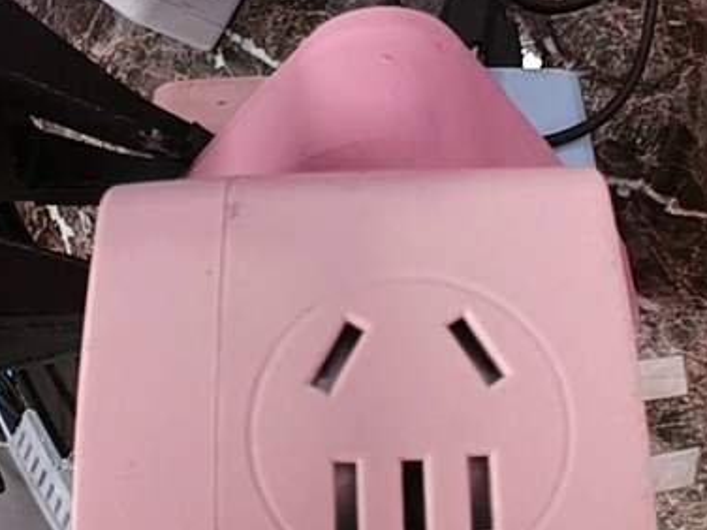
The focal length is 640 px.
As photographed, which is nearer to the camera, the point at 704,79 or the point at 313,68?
the point at 313,68

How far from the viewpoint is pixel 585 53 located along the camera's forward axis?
206mm

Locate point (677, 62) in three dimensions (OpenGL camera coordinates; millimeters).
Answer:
(109, 66, -189)

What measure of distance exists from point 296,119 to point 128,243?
0.032 metres

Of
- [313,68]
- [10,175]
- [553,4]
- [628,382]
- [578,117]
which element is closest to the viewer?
[628,382]

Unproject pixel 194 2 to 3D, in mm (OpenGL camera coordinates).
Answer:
(-74, 119, -272)

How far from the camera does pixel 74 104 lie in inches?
4.56

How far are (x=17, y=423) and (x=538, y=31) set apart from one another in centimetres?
39.5

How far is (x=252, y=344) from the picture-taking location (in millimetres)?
63

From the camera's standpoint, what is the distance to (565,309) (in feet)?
0.205

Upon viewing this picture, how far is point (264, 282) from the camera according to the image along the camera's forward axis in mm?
65

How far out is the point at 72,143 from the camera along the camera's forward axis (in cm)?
15.1

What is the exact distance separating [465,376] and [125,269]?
0.037m

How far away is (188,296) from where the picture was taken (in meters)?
0.065

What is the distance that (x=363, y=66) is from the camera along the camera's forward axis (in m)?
0.086

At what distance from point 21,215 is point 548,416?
1.385ft

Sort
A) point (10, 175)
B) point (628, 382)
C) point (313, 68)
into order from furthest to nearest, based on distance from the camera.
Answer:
point (10, 175)
point (313, 68)
point (628, 382)

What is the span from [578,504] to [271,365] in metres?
0.032

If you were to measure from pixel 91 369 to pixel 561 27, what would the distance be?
0.668ft

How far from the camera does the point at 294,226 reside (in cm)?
6.7

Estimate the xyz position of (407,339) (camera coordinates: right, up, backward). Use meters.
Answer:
(0.005, -0.007, -0.062)

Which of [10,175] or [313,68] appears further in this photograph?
[10,175]

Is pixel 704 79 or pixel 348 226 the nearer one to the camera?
pixel 348 226
